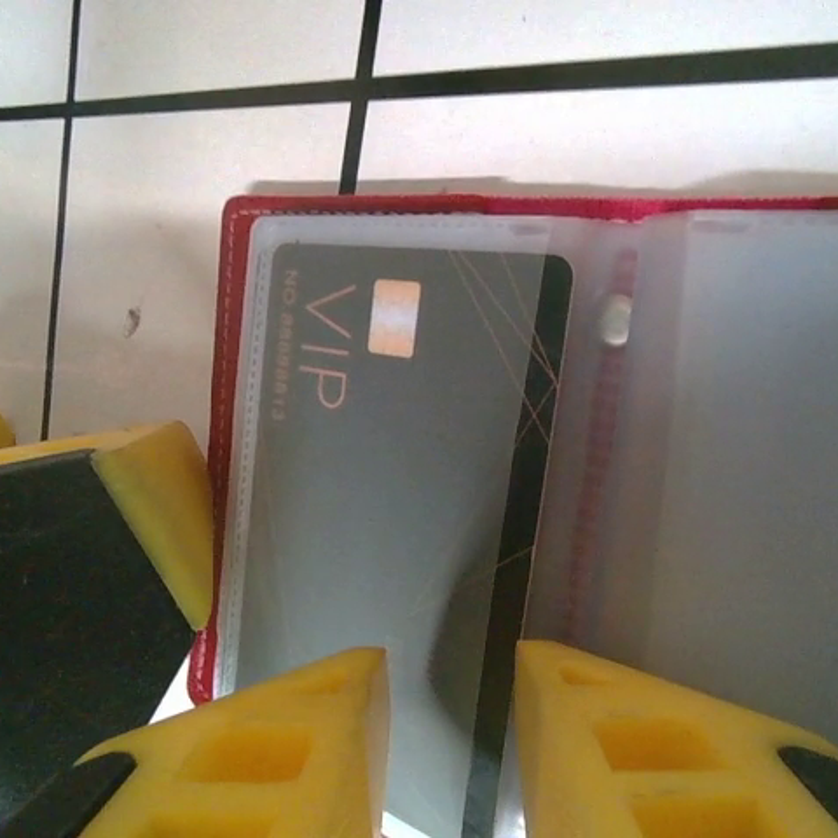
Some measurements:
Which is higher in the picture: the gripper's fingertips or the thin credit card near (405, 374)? the thin credit card near (405, 374)
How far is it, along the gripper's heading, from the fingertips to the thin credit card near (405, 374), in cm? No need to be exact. 3
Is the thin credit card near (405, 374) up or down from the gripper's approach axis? up
